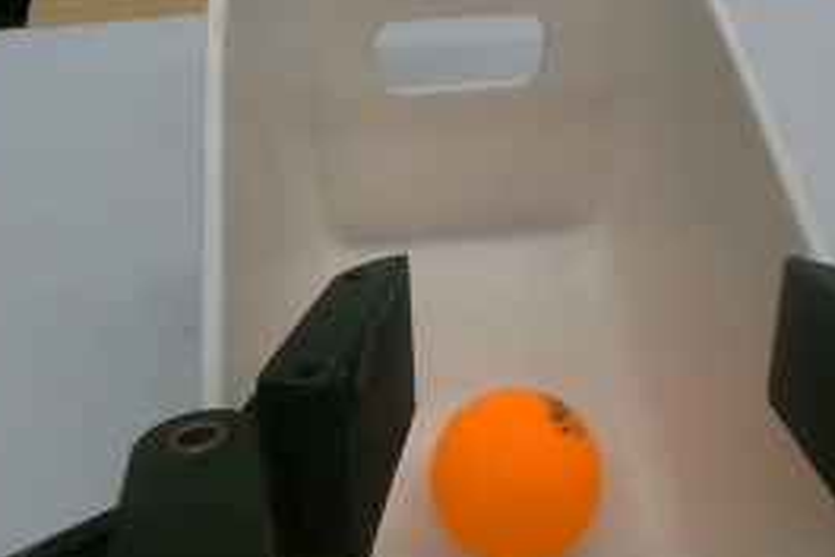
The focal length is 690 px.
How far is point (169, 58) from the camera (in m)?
0.249
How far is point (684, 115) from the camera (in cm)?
15.3
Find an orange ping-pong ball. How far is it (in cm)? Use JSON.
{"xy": [513, 479], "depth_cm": 15.5}
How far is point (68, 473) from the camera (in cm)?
18.2
